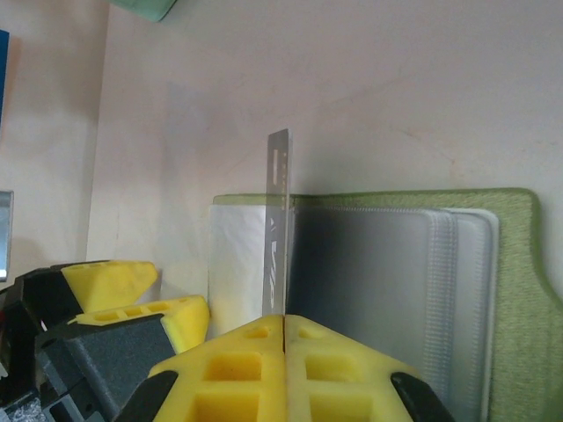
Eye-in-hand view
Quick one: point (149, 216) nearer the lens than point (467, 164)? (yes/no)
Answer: no
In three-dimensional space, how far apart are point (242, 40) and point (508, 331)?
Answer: approx. 189 millimetres
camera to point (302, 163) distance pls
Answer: approx. 148 millimetres
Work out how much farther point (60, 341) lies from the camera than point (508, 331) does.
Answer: approx. 56 millimetres
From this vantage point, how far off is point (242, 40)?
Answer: approx. 198 millimetres
